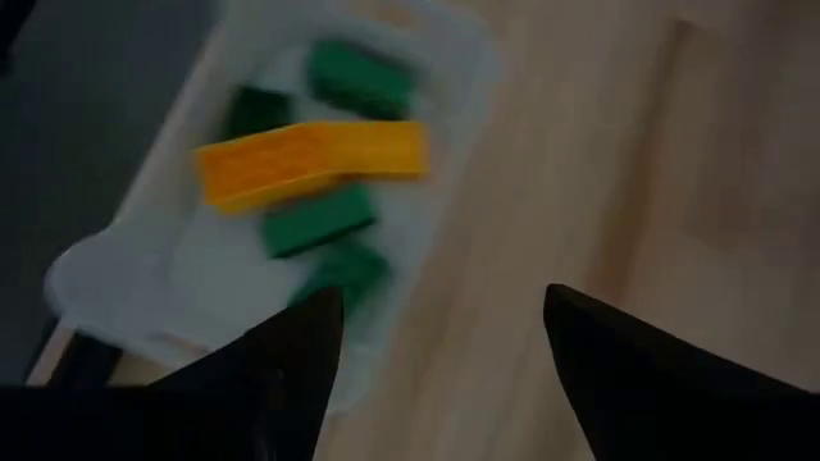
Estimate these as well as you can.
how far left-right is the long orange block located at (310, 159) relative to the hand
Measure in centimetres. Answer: left: 6.3 cm
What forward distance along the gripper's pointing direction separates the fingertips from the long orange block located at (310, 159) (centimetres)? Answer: approximately 11.6 cm
